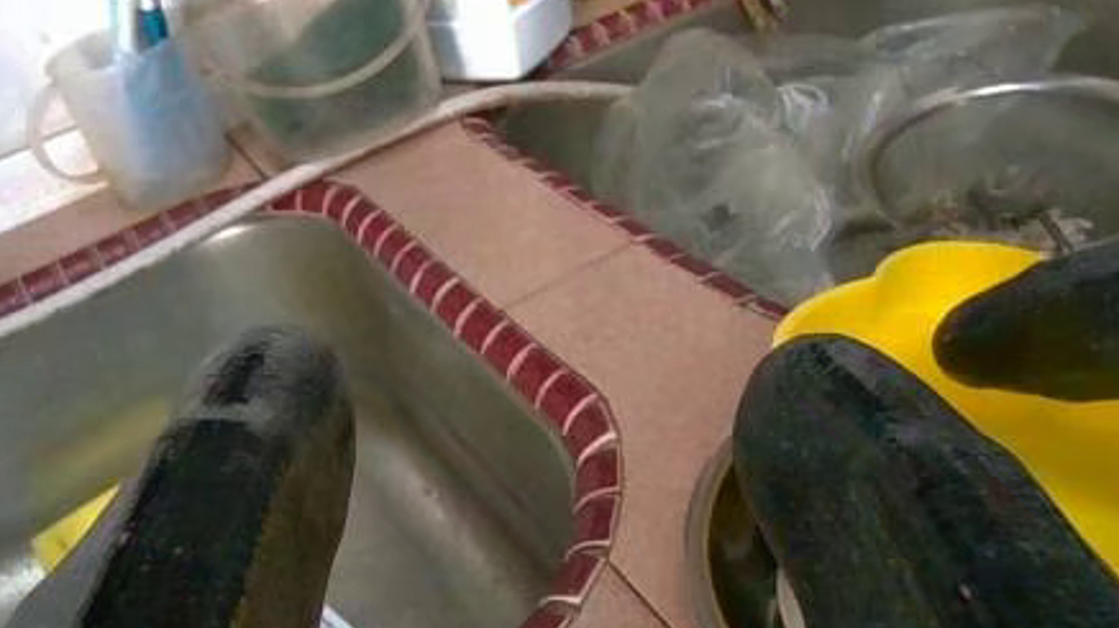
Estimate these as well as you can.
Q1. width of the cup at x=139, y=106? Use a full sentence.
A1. Edge to edge, the cup at x=139, y=106 spans 10.3 cm.

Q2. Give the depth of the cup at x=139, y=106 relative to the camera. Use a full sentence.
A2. The camera is separated from the cup at x=139, y=106 by 50.3 cm.

